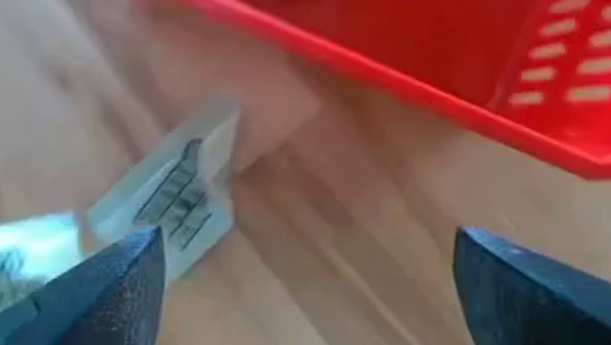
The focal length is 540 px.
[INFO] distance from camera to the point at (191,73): 16.5 centimeters
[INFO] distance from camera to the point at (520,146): 11.0 centimeters
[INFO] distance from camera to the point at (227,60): 16.5 centimeters
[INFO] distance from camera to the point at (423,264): 16.6 centimeters
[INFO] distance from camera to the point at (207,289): 16.6 centimeters
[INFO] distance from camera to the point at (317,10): 16.3 centimeters
